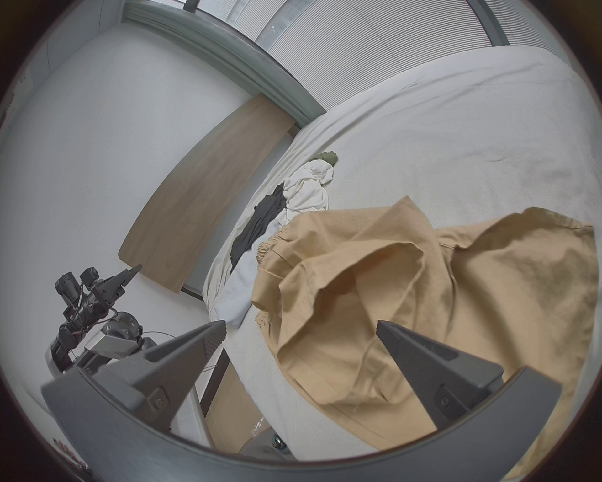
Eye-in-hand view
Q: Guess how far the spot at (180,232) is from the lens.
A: 73.9 centimetres
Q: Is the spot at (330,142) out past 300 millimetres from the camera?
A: yes
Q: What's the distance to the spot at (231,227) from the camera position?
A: 94.9 centimetres
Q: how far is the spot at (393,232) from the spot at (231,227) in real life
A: 95.0 centimetres
